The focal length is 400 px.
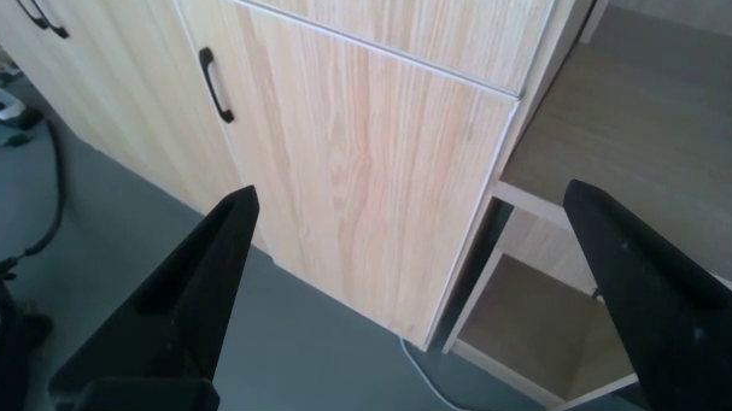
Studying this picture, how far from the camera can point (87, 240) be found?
1.278 metres

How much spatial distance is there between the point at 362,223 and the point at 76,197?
1231mm

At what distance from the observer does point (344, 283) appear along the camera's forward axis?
88.4 cm

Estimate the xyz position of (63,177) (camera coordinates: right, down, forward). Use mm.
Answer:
(-1077, -98, 1428)

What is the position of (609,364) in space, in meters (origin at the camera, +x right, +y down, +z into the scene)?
(0.464, 0.303, 0.742)

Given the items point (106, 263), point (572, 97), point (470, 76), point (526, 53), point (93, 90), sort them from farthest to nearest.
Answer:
point (106, 263) > point (93, 90) > point (572, 97) > point (470, 76) > point (526, 53)

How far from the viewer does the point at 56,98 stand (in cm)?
112.9

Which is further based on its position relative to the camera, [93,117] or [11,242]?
[11,242]

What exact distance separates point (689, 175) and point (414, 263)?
377 mm

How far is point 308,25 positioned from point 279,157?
25.6 cm

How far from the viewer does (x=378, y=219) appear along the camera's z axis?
2.021ft

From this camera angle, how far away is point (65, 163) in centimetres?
146.5

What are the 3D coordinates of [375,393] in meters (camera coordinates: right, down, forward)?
(0.024, 0.458, 0.960)

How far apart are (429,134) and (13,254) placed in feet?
4.721

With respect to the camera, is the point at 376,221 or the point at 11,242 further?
the point at 11,242

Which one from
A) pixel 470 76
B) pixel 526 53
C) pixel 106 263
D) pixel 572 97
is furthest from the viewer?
pixel 106 263

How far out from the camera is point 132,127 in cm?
94.2

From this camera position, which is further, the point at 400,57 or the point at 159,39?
the point at 159,39

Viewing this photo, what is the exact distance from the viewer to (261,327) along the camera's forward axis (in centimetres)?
105.8

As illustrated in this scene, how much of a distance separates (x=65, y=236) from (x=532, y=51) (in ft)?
4.857

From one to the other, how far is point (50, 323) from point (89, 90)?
2.270 feet

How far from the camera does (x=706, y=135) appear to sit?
0.484 m

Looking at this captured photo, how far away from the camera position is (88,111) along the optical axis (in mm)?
1047
